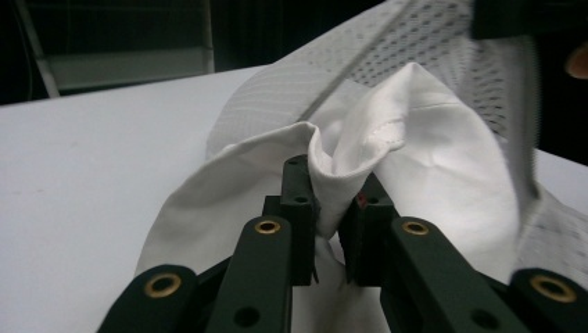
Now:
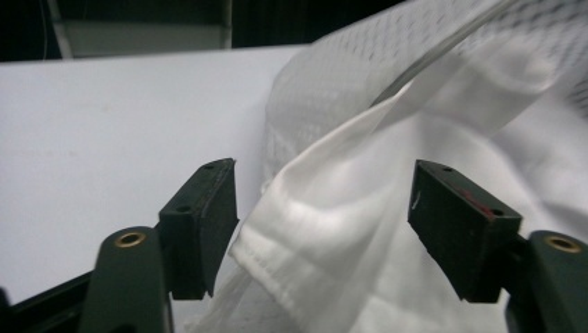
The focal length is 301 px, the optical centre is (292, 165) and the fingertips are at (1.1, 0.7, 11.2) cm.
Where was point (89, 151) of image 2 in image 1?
[57, 187]
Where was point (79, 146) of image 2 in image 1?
[48, 182]
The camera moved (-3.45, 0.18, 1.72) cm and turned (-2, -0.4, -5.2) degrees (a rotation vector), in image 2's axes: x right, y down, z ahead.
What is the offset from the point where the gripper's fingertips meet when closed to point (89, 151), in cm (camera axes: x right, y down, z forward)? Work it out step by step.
In image 1: (57, 187)
Lens distortion: small
With the camera's turn undone = (57, 187) rotated by (2, 0.4, 5.2) degrees = (60, 155)
Disparity in x = 60 − 89 = -29 px
Pixels from centre = 60 − 292 = -232 px
Depth = (focal length × move right − pixels from centre × move ahead) / disparity = (301 × (-3.45) − (-232) × 1.72) / (-29) = (-1038.45 − (-399.04)) / (-29) = -639.41 / (-29) = 22.0 cm
Right of the camera ≈ -15.0 cm
Down from the camera ≈ -1.0 cm
Offset = (right, down, depth) − fingertips = (-15.0, -1.0, 22.0) − (1.1, 0.7, 11.2) = (-16.1, -1.7, 10.8) cm
Is that point where the fingertips would close? no
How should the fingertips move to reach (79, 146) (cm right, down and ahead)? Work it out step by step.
In image 1: (48, 182)
Lens distortion: small
With the camera's turn undone = (48, 182) rotated by (2, 0.4, 5.2) degrees = (51, 149)
Disparity in x = 51 − 79 = -28 px
Pixels from centre = 51 − 292 = -241 px
Depth = (focal length × move right − pixels from centre × move ahead) / disparity = (301 × (-3.45) − (-241) × 1.72) / (-28) = (-1038.45 − (-414.52)) / (-28) = -623.93 / (-28) = 22.3 cm
Right of the camera ≈ -15.9 cm
Down from the camera ≈ -1.5 cm
Offset = (right, down, depth) − fingertips = (-15.9, -1.5, 22.3) − (1.1, 0.7, 11.2) = (-17.0, -2.2, 11.1) cm
Is that point where the fingertips would close? no
